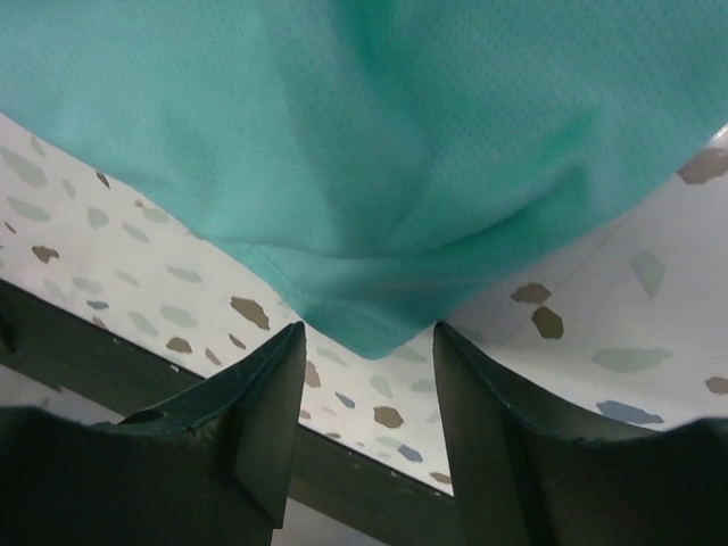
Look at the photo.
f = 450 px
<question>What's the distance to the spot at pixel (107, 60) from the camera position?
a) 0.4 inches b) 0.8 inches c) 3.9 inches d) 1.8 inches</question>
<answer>c) 3.9 inches</answer>
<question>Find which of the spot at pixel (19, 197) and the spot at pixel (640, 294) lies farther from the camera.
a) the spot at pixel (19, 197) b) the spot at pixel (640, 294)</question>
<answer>a) the spot at pixel (19, 197)</answer>
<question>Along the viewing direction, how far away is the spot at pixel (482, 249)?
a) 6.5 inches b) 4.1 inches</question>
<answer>b) 4.1 inches</answer>
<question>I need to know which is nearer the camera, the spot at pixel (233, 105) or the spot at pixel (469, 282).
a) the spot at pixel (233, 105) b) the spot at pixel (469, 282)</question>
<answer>a) the spot at pixel (233, 105)</answer>
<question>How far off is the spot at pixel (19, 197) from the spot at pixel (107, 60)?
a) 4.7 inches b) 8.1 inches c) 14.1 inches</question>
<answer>a) 4.7 inches</answer>
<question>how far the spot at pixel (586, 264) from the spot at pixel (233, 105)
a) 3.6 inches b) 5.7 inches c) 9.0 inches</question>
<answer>a) 3.6 inches</answer>
